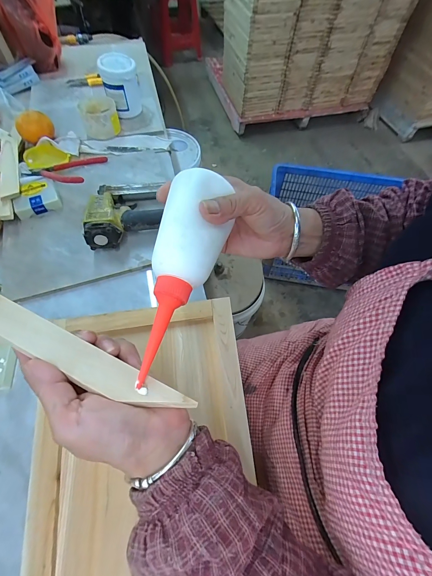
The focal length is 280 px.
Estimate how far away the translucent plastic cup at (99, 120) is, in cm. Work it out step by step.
Opposite edges: (94, 97), (107, 140)
Physical size ~ 9.9 cm
Size in the image = sqrt((107 - 94)**2 + (140 - 97)**2) = 45 px
Distance from the camera = focal length * physical size / size in the image = 280 * 9.9 / 45 = 61.6 cm
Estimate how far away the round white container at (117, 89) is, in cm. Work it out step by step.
Opposite edges: (113, 52), (125, 119)
Physical size ~ 15.6 cm
Size in the image = sqrt((125 - 113)**2 + (119 - 52)**2) = 68 px
Distance from the camera = focal length * physical size / size in the image = 280 * 15.6 / 68 = 64.2 cm
